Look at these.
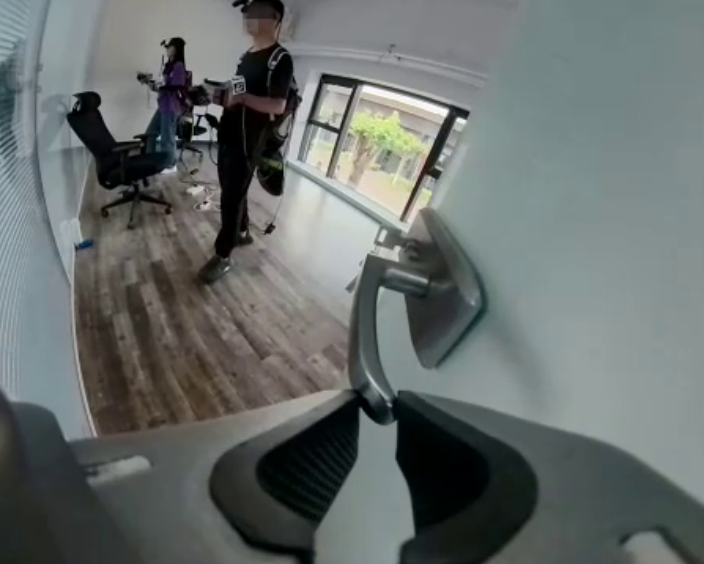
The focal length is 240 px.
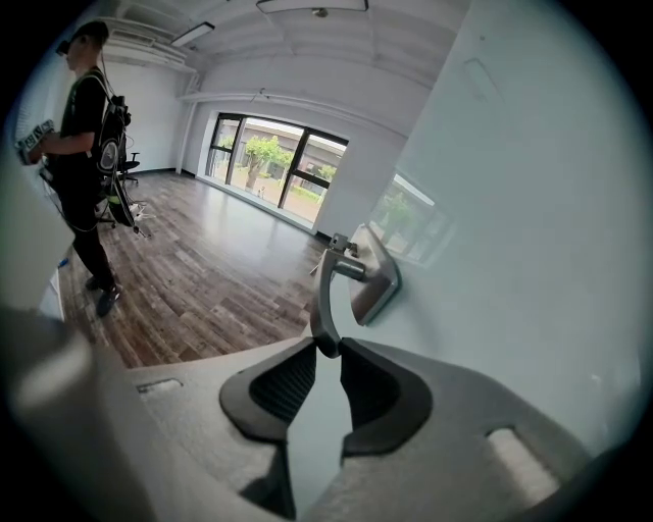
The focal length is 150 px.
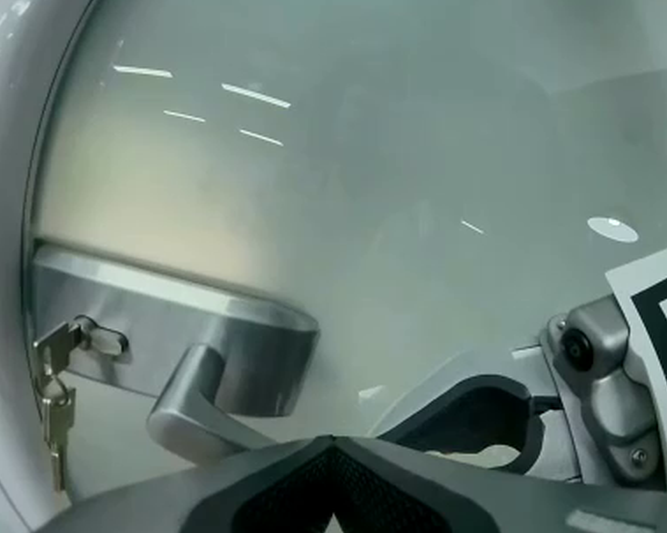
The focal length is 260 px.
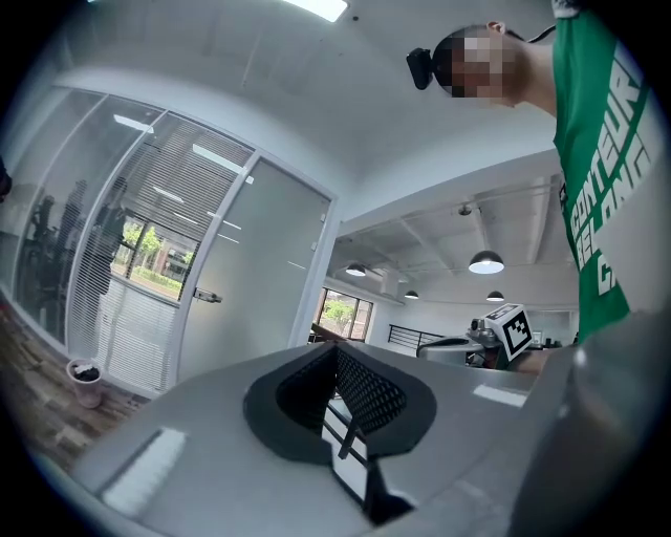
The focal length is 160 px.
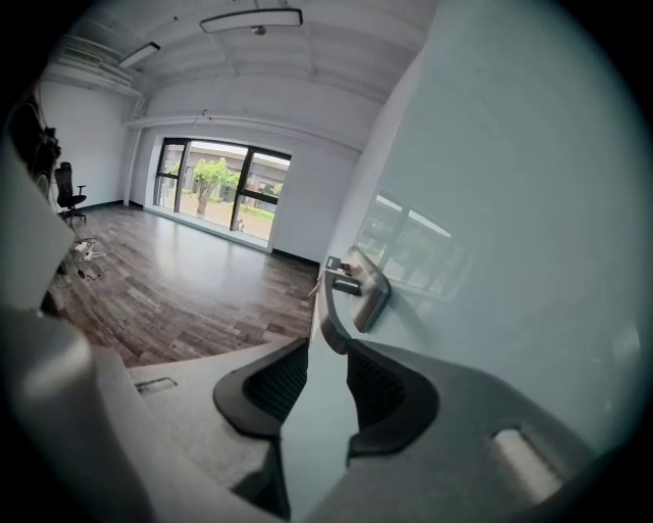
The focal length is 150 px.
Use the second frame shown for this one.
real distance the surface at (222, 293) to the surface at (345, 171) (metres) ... 2.26
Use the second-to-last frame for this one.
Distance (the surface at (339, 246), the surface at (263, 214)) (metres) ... 3.79
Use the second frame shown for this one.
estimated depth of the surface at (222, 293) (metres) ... 1.13
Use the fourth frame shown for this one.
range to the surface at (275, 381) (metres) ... 0.07
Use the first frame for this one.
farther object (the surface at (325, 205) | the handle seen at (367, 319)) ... surface at (325, 205)
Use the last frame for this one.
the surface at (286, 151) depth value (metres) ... 2.13
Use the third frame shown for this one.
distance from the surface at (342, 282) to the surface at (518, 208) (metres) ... 0.14
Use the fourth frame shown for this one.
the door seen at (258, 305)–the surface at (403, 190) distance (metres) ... 1.52
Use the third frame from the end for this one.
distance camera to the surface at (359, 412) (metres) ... 0.19
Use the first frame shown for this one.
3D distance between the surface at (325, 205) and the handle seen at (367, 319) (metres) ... 2.95
